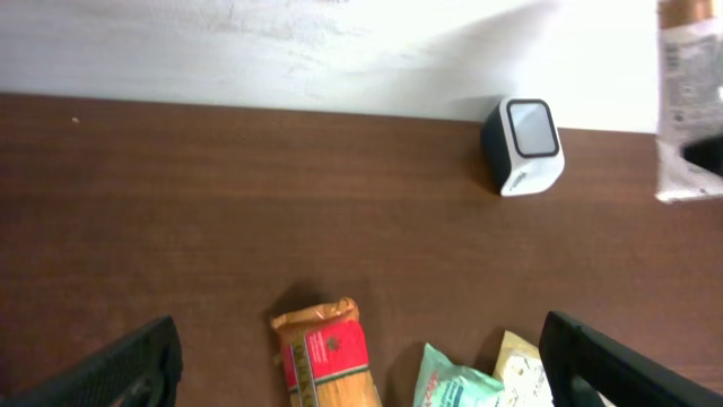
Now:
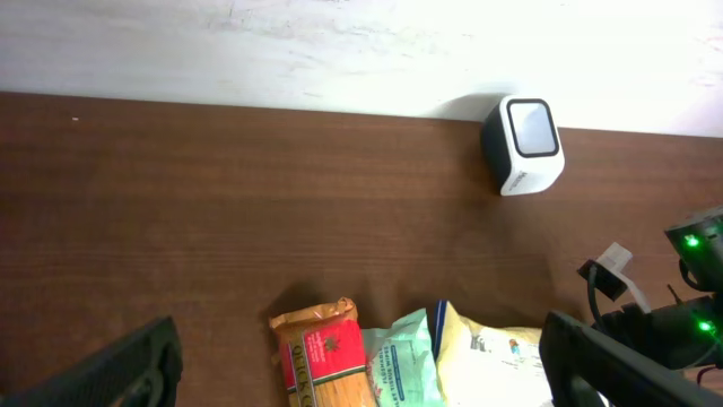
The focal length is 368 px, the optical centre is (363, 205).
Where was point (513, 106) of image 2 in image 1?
[513, 107]
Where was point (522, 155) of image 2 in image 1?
[522, 155]
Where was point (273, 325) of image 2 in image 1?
[275, 325]
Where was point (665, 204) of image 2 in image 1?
[665, 204]
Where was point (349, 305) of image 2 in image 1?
[351, 305]
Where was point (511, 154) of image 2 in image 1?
[511, 154]
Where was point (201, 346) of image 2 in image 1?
[201, 347]
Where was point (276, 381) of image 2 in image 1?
[276, 382]
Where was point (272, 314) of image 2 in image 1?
[274, 314]
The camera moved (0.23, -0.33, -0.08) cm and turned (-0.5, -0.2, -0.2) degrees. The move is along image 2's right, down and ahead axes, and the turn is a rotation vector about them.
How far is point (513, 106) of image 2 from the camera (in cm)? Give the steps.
Match in image 1: (513, 107)
Lens distortion: small
With the camera's turn undone = (513, 107) rotated by (0.5, 0.2, 0.2) degrees = (515, 104)
Shift in x = 515 - 513 = 2 px, too small to triangulate
Depth by eye ≈ 50.5 cm
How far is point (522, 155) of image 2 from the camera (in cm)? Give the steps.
Match in image 1: (522, 155)
Lens distortion: small
With the camera's turn undone = (522, 155) rotated by (0.5, 0.2, 0.2) degrees = (524, 152)
Shift in y = 152 - 155 = -3 px, too small to triangulate
Depth by eye ≈ 49.4 cm
